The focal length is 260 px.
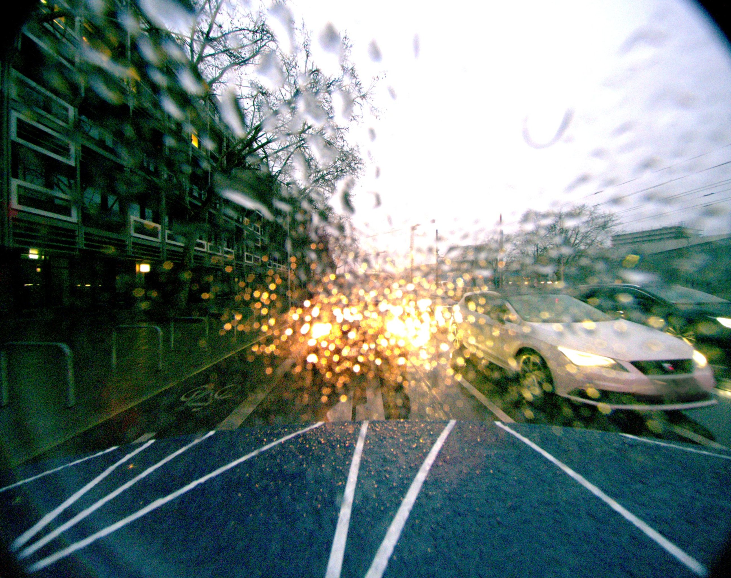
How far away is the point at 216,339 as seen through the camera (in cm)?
848

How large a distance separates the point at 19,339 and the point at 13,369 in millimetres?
4410

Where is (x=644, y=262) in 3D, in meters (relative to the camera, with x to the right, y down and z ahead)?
(41.02, -4.29, 37.92)

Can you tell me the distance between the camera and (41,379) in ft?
15.6

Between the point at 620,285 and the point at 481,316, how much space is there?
175ft

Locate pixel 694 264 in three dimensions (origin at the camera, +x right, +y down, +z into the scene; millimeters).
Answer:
(40847, -3484, 32030)

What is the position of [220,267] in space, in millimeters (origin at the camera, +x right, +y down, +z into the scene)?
(-13581, -2298, 23895)

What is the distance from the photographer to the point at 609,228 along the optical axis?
60509mm

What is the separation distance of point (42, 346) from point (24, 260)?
12096 millimetres

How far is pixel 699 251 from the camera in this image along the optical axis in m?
31.4

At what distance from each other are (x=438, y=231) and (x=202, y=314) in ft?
109

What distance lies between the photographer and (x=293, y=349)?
7.27 metres

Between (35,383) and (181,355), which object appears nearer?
(35,383)

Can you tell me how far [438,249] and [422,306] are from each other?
96.1 ft

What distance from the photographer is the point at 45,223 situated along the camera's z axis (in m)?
10.3

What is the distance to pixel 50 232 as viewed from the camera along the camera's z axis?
10482mm

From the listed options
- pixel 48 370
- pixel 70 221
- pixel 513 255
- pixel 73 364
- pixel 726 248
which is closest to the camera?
pixel 48 370

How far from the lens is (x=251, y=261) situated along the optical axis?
30.6 m

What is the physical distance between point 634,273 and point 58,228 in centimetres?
6104

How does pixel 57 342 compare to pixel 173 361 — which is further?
pixel 57 342

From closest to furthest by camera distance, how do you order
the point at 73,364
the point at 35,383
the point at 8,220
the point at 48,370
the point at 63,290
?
1. the point at 35,383
2. the point at 48,370
3. the point at 73,364
4. the point at 8,220
5. the point at 63,290

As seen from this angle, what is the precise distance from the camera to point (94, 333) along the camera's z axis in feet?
29.8

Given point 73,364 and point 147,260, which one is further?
point 147,260
